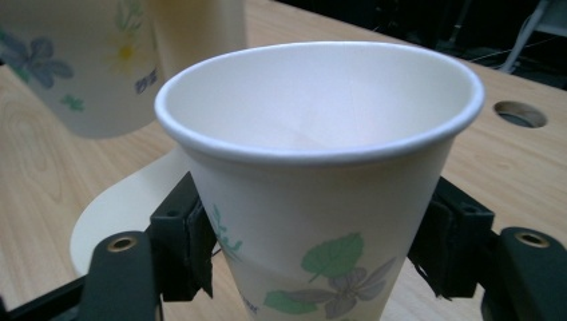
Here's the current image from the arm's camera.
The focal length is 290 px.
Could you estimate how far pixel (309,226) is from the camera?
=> Around 0.052 metres
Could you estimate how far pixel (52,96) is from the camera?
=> Around 0.116 metres
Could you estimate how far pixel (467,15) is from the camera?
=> Around 1.712 metres
